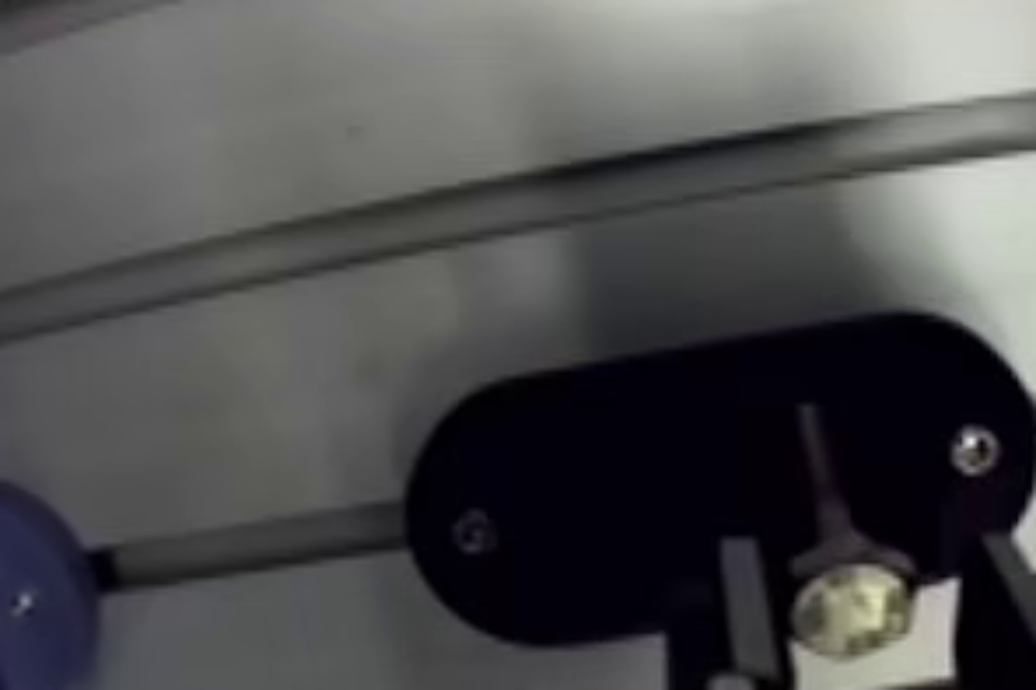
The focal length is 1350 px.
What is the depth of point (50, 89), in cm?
20.6
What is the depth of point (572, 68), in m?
0.204
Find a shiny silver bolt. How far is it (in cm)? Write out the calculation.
Position in the image: (848, 614)
Endpoints: (852, 565), (852, 656)
Size in the image = 656 - 565 = 91 px
Real size: about 1.3 cm
Depth = focal length * real size / size in the image = 1350 * 1.3 / 91 = 19.3 cm
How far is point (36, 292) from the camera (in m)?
0.224
